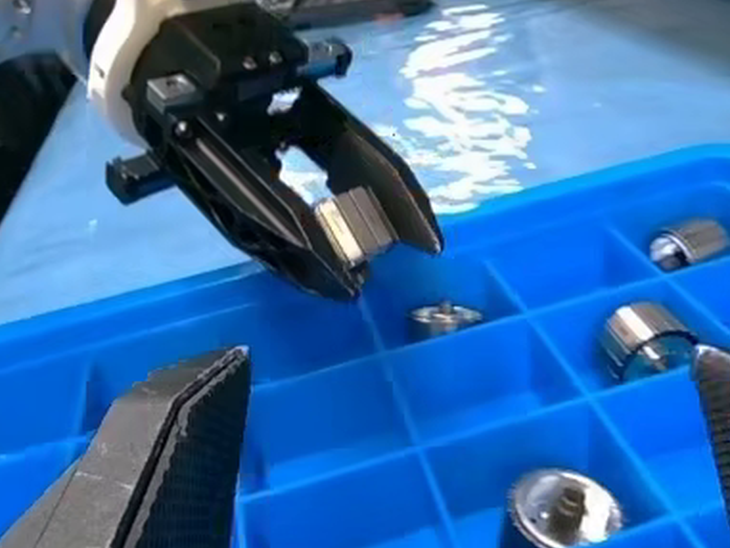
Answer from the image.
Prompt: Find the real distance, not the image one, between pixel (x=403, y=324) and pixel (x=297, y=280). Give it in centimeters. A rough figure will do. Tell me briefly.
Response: Just about 8 cm.

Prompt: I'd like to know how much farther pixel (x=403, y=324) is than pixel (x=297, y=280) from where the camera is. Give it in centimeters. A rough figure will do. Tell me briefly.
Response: About 7 cm further away.

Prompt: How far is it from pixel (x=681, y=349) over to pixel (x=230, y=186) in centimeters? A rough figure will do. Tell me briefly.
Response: ~15 cm

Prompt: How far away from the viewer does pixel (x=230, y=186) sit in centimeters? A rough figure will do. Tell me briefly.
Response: Approximately 22 cm.

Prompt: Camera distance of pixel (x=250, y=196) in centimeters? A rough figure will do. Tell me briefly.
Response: Roughly 22 cm from the viewpoint.

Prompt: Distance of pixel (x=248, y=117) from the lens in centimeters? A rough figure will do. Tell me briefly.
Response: 24 cm.

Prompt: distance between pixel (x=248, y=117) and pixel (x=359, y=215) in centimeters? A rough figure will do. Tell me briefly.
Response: About 5 cm, straight-line.

